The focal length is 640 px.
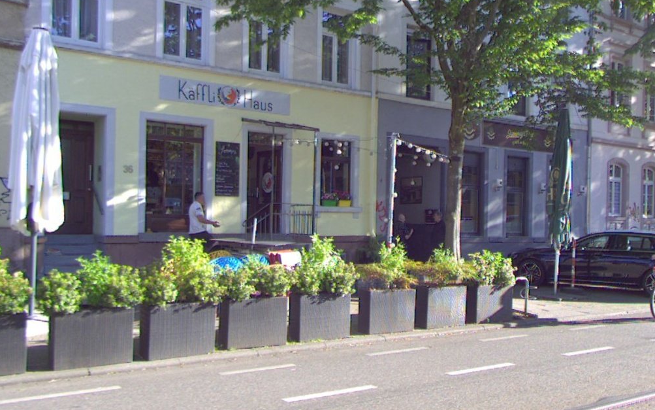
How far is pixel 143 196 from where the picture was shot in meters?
15.8

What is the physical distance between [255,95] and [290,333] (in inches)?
324

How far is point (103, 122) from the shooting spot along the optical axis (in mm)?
13530

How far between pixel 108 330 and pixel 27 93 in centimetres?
340

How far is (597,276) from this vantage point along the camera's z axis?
1543 centimetres

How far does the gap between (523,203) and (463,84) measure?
9900 mm

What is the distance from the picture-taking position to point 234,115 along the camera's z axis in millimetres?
15184

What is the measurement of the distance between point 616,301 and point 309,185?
7030 millimetres

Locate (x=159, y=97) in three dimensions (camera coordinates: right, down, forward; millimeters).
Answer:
(-3690, -2263, 14190)

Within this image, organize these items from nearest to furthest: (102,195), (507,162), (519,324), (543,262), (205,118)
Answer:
(519,324)
(102,195)
(205,118)
(543,262)
(507,162)

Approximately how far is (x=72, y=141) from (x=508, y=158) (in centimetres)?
1327

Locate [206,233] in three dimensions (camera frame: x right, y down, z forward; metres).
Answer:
(-2.69, 0.61, 14.26)

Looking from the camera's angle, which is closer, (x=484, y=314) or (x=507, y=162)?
(x=484, y=314)

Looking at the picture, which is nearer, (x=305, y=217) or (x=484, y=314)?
(x=484, y=314)

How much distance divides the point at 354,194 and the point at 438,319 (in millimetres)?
7600

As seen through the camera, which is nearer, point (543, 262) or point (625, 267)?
point (625, 267)

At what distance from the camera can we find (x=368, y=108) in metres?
17.4

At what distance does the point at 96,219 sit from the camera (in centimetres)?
1364

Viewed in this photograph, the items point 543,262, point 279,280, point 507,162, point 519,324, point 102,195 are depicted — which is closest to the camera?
point 279,280

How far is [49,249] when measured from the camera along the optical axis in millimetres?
13112

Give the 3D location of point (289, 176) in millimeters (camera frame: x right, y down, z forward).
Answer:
(-935, -664, 16075)

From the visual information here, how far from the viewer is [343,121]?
17015 mm

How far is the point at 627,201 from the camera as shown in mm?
24467
